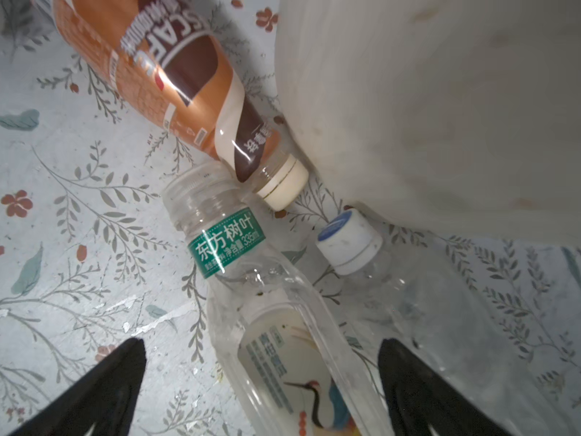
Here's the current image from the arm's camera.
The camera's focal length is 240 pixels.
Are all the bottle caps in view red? No, the caps are pale or clear, and one has a blue top.
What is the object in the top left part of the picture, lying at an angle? It's a bottle with an orange and brown Nescafé label and a cream-coloured cap.
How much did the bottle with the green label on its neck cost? I can't tell what it cost, because no price is visible in the photo.
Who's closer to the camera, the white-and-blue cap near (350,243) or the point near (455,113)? point near (455,113)
